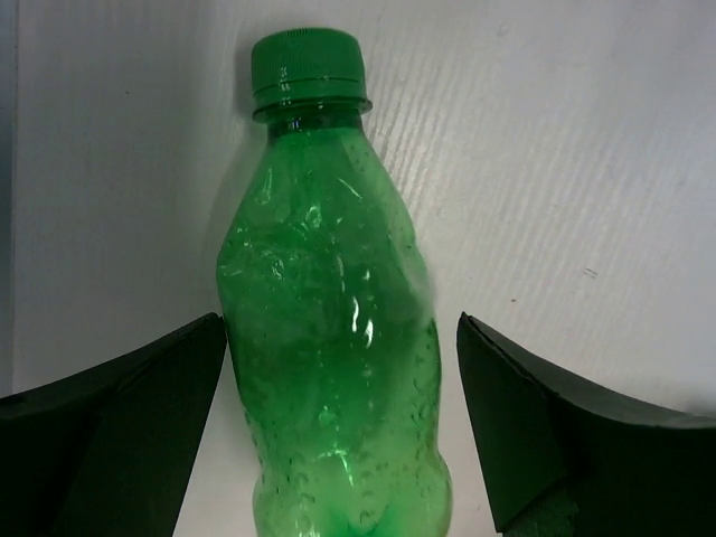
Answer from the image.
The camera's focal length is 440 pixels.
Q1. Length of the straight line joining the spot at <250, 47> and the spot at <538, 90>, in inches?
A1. ~3.7 inches

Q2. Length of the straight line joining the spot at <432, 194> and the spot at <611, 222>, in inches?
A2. ~3.0 inches

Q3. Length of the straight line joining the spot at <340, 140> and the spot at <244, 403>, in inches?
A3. ~3.0 inches

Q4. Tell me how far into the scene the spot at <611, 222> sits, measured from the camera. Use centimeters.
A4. Roughly 17.0 centimeters from the viewpoint.

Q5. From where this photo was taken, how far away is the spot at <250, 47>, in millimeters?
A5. About 124 millimeters.

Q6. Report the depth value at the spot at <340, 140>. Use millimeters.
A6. Approximately 113 millimeters.

